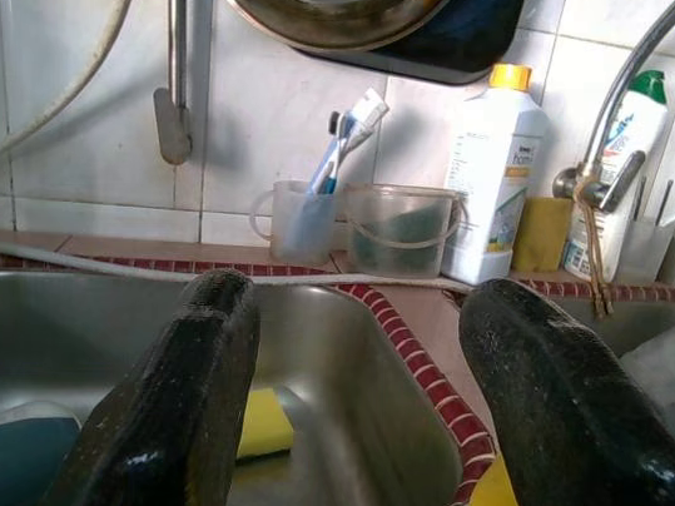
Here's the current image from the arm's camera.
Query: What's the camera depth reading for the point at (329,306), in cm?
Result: Around 50.6 centimeters
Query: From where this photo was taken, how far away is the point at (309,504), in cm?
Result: Around 42.9 centimeters
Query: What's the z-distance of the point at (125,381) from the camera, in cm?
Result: Around 6.6 centimeters
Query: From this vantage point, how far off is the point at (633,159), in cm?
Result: Around 55.9 centimeters
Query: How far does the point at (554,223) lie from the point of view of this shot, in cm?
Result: Around 62.2 centimeters
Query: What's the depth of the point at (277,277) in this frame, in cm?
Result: Around 49.9 centimeters
